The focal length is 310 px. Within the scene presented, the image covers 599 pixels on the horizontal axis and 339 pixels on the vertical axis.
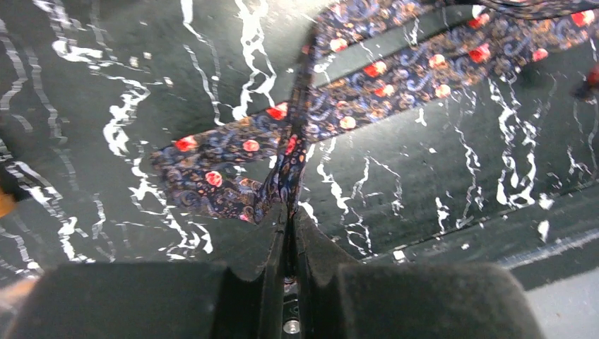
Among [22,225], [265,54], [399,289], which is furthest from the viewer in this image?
[22,225]

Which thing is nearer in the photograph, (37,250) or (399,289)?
(399,289)

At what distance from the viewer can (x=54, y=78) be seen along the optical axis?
0.767ft

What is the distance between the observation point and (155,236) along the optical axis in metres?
0.293

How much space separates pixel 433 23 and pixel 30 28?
306 mm

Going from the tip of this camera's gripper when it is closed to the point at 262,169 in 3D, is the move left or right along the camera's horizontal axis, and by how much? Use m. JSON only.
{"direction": "left", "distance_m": 0.026}

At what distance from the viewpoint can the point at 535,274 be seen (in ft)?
1.166

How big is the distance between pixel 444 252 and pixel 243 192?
231 mm

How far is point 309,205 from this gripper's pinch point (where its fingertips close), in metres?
0.148

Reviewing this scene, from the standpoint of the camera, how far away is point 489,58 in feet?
0.835

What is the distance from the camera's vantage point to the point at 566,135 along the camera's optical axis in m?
0.293

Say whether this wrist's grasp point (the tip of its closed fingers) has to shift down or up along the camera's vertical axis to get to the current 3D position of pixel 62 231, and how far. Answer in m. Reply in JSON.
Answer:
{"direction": "down", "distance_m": 0.037}

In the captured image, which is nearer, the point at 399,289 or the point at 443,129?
the point at 399,289

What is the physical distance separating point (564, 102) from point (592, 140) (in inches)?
2.23

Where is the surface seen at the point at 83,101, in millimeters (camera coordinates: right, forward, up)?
(-168, 242, 57)

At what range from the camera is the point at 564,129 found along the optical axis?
0.290 metres

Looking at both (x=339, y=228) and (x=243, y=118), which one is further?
(x=339, y=228)

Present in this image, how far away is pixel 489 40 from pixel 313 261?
10.58 inches

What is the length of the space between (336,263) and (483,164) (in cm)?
28.3

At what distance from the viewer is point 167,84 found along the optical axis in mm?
243

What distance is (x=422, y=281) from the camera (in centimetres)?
3.2

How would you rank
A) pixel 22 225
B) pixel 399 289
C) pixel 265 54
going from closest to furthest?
pixel 399 289
pixel 265 54
pixel 22 225

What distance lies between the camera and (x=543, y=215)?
32.9cm

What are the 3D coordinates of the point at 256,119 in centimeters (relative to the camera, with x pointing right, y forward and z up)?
(-3.2, 25.9, 4.5)

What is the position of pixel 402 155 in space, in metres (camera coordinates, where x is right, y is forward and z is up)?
(0.102, 0.285, 0.016)

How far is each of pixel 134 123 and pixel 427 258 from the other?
0.323m

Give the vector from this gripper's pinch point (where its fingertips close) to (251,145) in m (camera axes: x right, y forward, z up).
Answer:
(-0.034, 0.117, 0.041)
